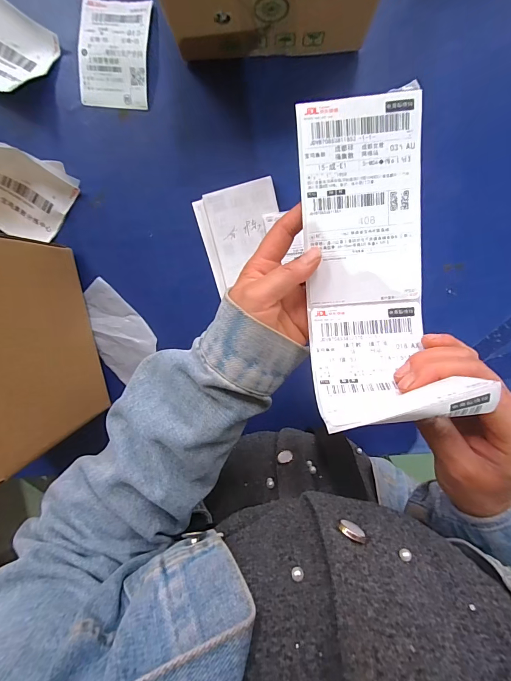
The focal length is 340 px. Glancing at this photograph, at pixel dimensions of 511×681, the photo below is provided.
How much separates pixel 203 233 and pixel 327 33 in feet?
0.744

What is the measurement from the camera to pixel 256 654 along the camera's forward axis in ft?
0.463

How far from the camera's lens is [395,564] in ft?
0.581

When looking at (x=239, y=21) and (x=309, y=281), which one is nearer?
(x=309, y=281)

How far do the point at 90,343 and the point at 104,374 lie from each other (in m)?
0.042

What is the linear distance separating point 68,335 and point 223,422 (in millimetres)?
236

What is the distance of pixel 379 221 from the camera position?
22.7 centimetres

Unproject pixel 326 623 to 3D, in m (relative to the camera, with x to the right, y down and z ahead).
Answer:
(0.030, 0.121, 0.148)

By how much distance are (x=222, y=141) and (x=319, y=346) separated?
27.4cm

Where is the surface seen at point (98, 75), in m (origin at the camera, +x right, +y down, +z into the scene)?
(-0.169, -0.287, 0.362)

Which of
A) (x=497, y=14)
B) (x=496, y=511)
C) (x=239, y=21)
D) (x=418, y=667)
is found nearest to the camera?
(x=418, y=667)

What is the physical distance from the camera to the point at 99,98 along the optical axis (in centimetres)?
37.1

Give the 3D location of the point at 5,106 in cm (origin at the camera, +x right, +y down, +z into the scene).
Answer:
(-28.4, -26.6, 38.1)

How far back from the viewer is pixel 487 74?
13.98 inches

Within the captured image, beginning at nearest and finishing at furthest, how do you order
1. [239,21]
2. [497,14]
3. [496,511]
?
[496,511]
[239,21]
[497,14]

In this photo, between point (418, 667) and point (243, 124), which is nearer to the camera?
point (418, 667)

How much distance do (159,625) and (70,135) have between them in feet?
1.514

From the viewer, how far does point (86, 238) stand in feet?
1.317

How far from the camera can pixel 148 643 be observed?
156 mm

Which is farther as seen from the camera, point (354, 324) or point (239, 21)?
point (239, 21)

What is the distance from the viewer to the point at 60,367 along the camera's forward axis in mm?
352

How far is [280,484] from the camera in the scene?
0.336 meters

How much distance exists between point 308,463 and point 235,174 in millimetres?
324
